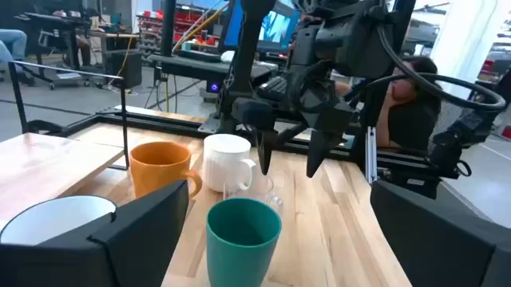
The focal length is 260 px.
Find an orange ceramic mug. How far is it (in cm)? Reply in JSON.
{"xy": [160, 158], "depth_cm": 42.9}
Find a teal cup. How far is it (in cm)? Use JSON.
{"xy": [243, 220], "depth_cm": 30.7}
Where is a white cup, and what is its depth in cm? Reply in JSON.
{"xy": [227, 164], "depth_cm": 45.2}
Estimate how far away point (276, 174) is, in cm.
58.0
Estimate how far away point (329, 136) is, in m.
0.37
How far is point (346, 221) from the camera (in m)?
0.46
